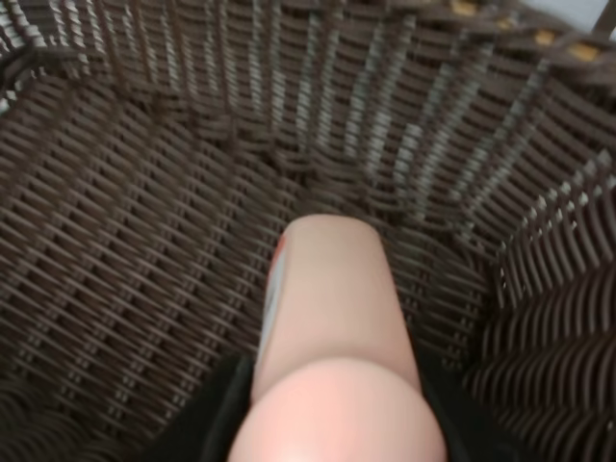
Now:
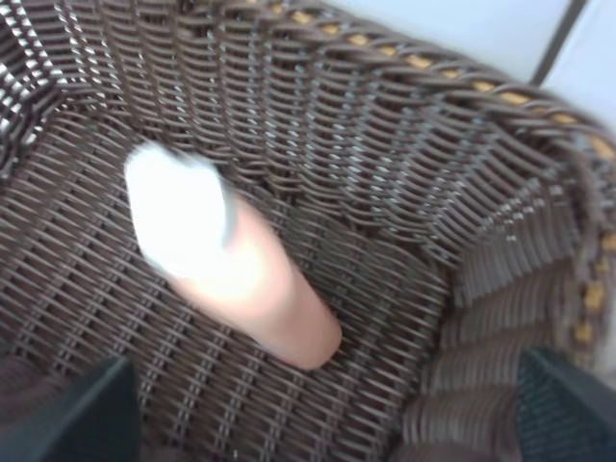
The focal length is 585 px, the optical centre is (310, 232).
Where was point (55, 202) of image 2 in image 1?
[27, 178]
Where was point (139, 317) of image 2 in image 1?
[119, 312]
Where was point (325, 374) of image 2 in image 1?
hidden
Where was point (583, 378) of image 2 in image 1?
on the gripper
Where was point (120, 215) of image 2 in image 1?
[102, 194]
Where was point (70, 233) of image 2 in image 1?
[44, 214]
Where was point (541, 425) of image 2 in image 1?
on the gripper
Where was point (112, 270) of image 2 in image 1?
[90, 258]
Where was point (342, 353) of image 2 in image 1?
hidden
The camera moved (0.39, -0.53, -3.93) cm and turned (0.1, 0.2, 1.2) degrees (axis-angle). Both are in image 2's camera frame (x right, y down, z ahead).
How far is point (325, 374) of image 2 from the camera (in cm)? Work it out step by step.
Same point in image 1: hidden, so can't triangulate
Depth by eye ≈ 26.5 cm
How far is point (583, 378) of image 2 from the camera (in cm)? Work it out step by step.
Same point in image 1: it moves with the camera, so can't triangulate
Depth by eye ≈ 10.1 cm
